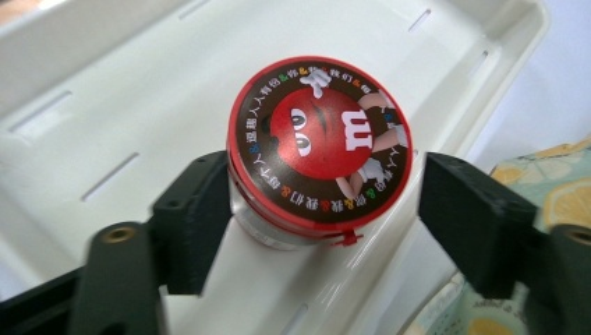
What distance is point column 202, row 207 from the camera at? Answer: Seen from the camera, point column 202, row 207 lies at a depth of 7.5 cm.
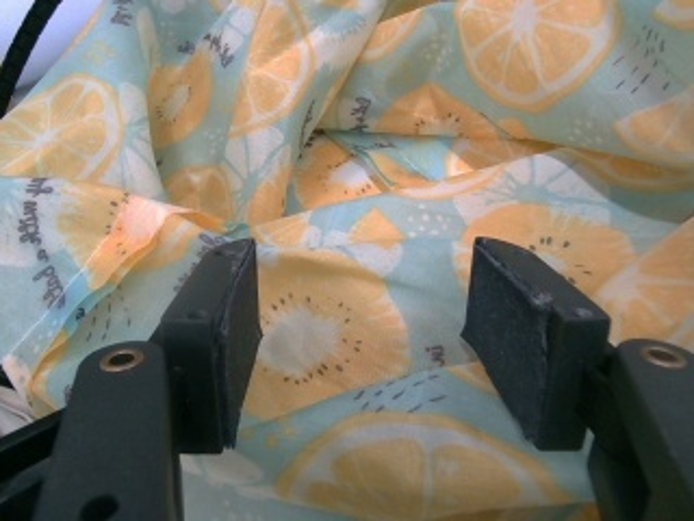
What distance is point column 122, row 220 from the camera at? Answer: Seen from the camera, point column 122, row 220 lies at a depth of 14.7 cm.
